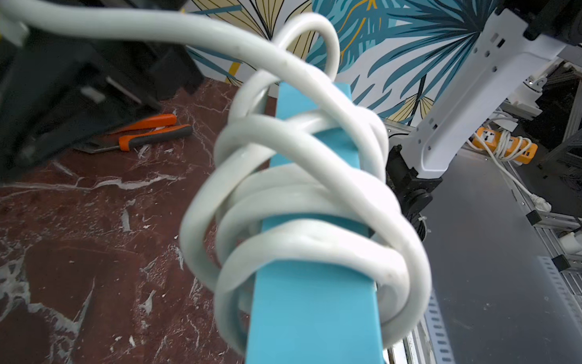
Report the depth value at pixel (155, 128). About 48.7 centimetres.
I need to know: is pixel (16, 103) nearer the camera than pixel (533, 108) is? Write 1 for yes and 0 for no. 1
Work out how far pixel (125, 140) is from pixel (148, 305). About 23.9 centimetres.
